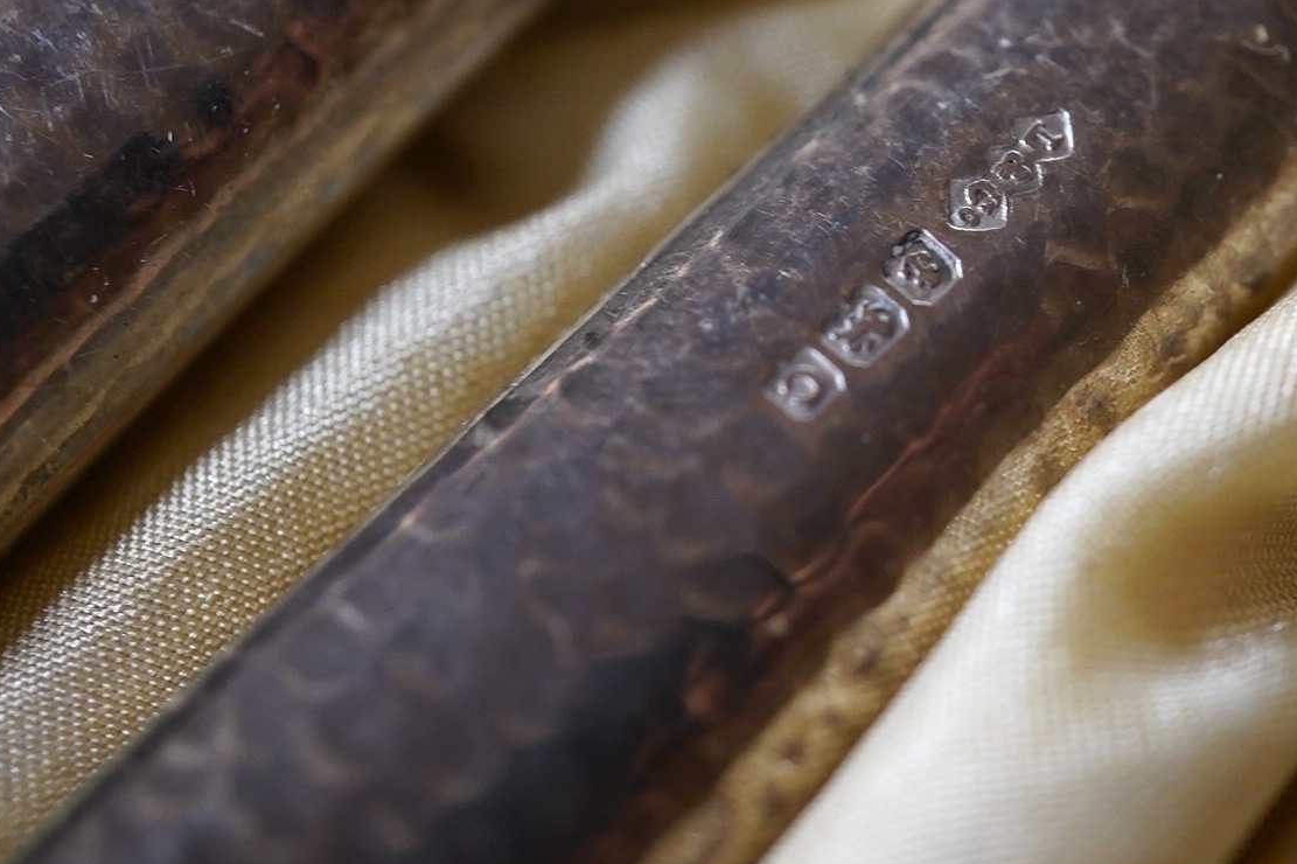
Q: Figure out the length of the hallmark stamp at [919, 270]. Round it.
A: 1 cm.
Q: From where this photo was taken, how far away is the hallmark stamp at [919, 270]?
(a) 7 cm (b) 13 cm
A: (a) 7 cm
